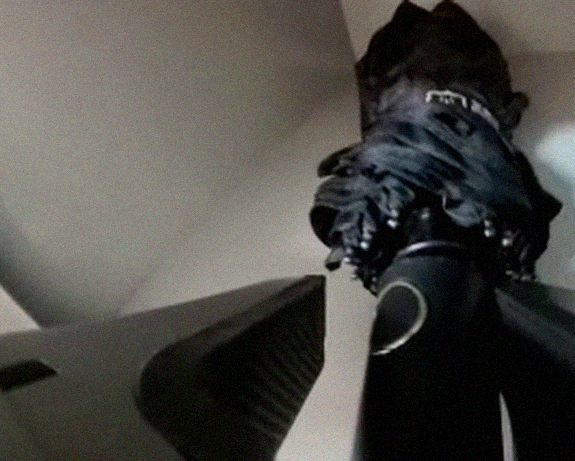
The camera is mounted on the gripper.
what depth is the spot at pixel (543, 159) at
16.2 centimeters
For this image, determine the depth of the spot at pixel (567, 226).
12.7 centimeters
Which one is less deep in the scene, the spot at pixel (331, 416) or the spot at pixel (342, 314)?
the spot at pixel (331, 416)
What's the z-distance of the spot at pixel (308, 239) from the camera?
20.9 centimeters
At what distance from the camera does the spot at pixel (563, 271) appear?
11.7 centimeters
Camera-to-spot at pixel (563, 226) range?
12.9 centimeters
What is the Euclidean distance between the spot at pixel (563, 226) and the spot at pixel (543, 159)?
6.0 centimeters
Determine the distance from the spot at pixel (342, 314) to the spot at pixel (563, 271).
10.6 centimeters
